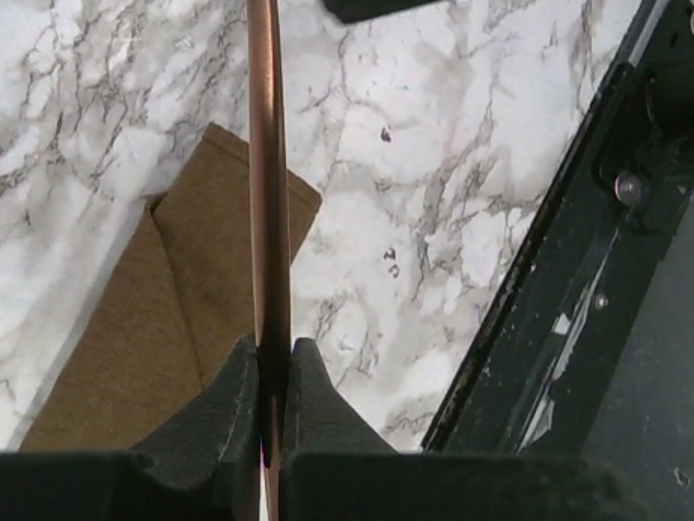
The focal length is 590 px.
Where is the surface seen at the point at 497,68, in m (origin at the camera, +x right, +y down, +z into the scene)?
(0.111, -0.142, 0.449)

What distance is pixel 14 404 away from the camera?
0.945 ft

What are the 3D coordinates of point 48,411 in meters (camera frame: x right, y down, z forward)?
(-0.148, 0.075, 0.281)

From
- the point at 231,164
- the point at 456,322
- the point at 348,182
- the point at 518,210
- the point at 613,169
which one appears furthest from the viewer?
the point at 613,169

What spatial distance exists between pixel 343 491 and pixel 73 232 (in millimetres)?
310

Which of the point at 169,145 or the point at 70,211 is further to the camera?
the point at 169,145

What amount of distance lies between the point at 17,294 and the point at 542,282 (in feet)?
1.20

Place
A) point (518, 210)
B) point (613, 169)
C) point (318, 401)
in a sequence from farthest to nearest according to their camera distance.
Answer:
1. point (613, 169)
2. point (518, 210)
3. point (318, 401)

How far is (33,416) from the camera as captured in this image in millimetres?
293

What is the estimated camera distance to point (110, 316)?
291 mm

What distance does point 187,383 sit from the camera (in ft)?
1.01

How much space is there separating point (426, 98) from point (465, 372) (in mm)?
196

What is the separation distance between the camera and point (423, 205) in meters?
0.41

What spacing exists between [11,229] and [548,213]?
37.7 centimetres

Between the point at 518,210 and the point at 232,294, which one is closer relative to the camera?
the point at 232,294

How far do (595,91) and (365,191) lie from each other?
0.24m

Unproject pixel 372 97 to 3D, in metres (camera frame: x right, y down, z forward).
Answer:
(0.017, -0.108, 0.395)

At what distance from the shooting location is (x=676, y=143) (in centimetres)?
51.7

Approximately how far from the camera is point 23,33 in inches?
11.56

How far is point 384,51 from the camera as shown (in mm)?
400

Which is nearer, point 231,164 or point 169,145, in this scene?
point 231,164

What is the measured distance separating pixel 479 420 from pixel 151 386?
0.811ft

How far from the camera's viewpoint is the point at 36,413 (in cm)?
29.3
